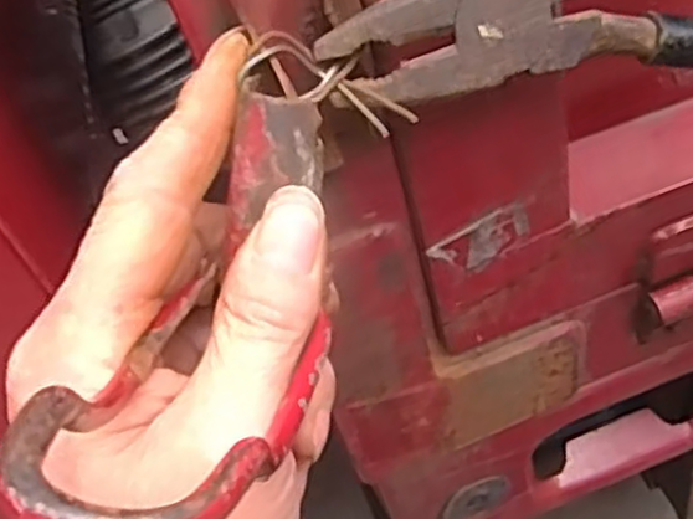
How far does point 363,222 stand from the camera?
0.989ft

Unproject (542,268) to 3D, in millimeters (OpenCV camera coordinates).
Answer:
(84, 4, 344)

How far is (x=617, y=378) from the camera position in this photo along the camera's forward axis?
0.423 meters

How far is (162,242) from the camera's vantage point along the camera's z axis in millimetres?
205

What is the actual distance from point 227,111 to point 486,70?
69 mm

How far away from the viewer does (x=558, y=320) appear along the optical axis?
14.67 inches

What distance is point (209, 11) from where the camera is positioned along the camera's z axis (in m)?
0.234

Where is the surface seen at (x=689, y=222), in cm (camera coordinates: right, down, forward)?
(15.2, -1.6, 35.0)

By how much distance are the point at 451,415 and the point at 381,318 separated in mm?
81

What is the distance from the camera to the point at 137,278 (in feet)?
0.658

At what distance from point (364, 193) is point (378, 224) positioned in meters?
0.014

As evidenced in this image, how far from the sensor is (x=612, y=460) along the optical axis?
0.496 metres

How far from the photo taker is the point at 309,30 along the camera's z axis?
0.244 metres

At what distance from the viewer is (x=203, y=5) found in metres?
0.233

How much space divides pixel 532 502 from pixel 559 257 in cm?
20.3

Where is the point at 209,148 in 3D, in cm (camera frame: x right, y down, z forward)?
(-3.2, -2.7, 21.2)
